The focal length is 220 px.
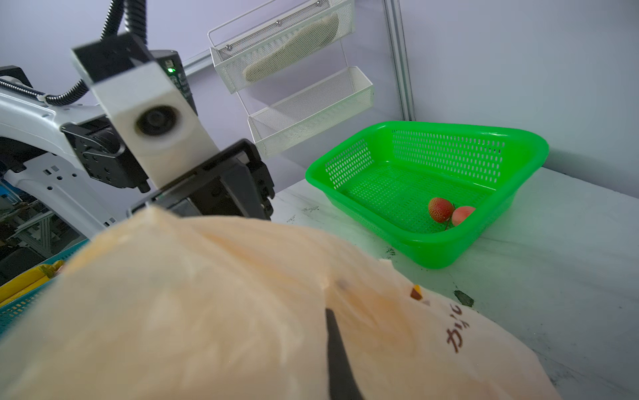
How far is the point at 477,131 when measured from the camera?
0.388m

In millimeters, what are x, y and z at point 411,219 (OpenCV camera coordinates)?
(179, 46, 417)

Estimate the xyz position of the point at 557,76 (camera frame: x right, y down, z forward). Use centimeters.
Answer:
(37.7, -17.0, 34.8)

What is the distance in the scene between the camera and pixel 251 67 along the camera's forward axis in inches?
19.54

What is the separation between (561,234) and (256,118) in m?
0.660

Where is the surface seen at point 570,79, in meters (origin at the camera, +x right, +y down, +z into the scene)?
(0.381, -0.160, 0.334)

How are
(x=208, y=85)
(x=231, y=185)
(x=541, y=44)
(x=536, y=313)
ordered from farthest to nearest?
1. (x=208, y=85)
2. (x=541, y=44)
3. (x=536, y=313)
4. (x=231, y=185)

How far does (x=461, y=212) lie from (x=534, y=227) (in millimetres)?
97

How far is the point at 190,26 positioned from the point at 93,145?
0.478 meters

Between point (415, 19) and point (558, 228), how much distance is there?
0.542 m

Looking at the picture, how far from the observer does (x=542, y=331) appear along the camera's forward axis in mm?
236

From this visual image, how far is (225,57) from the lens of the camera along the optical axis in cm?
56.2

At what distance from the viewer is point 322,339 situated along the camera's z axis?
2.99 inches

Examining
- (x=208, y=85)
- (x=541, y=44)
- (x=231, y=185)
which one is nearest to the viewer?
(x=231, y=185)

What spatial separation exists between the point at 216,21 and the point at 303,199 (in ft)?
1.548

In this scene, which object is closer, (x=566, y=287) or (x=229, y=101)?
(x=566, y=287)

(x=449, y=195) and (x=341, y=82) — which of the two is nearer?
(x=449, y=195)

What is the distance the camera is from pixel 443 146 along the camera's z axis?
45.6cm

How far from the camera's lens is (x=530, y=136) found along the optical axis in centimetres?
32.5

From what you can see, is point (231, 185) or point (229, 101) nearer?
point (231, 185)

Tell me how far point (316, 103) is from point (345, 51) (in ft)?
0.537

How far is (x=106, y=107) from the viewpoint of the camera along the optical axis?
0.095 metres

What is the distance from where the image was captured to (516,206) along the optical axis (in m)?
0.360
